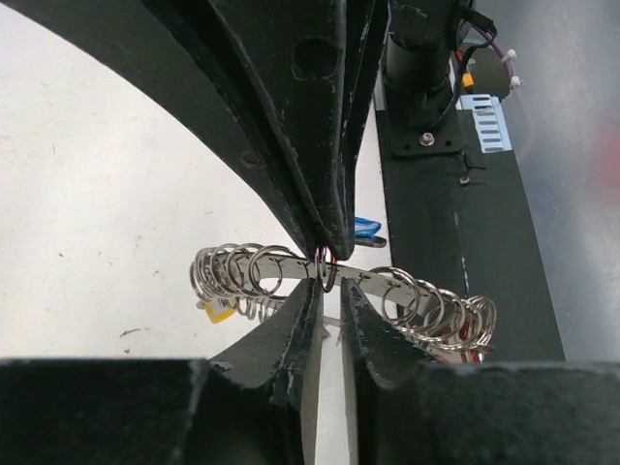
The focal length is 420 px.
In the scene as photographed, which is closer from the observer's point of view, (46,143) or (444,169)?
(444,169)

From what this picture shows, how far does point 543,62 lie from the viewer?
439 mm

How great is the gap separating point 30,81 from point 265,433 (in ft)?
1.866

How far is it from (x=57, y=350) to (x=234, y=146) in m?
0.355

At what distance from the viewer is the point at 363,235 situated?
0.549 feet

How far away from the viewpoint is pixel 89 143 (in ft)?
1.471

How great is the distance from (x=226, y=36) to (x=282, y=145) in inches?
1.06

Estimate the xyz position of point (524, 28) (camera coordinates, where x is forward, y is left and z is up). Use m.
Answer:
(0.460, -0.243, 0.231)

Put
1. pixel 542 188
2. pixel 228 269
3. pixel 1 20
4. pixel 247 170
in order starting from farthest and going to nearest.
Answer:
pixel 1 20
pixel 542 188
pixel 228 269
pixel 247 170

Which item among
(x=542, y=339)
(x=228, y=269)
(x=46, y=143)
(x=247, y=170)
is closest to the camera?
(x=247, y=170)

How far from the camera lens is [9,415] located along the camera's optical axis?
33 millimetres

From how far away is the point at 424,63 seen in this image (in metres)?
0.379

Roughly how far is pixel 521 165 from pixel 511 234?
76 millimetres

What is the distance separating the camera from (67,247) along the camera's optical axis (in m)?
0.404

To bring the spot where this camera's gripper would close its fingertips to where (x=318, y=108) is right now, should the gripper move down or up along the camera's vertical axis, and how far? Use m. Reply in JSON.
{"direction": "up", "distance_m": 0.045}

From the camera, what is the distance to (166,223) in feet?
1.325

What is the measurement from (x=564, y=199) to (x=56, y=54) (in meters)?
0.573

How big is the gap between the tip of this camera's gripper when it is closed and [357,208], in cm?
24.8

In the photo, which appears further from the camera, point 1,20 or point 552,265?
point 1,20

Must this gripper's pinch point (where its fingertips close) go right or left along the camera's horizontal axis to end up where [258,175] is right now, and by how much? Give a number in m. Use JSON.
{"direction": "left", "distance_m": 0.020}

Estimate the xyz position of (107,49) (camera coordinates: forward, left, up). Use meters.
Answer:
(0.077, 0.036, 0.033)

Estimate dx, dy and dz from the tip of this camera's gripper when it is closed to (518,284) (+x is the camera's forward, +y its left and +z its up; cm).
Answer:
(20.2, -17.2, -2.5)

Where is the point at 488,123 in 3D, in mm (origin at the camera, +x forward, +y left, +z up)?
(415, -181, 110)

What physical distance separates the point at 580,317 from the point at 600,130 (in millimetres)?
197

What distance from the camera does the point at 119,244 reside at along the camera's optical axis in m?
0.400

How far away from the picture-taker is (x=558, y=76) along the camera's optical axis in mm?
431

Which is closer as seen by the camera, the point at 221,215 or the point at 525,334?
the point at 525,334
